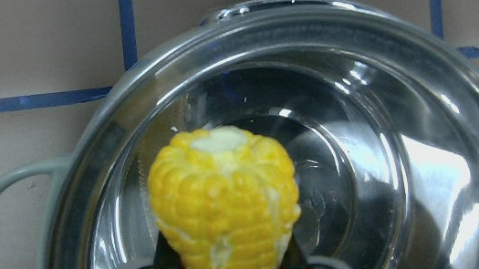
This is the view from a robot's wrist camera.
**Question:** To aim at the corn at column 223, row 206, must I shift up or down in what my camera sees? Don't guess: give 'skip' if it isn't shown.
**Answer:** Up

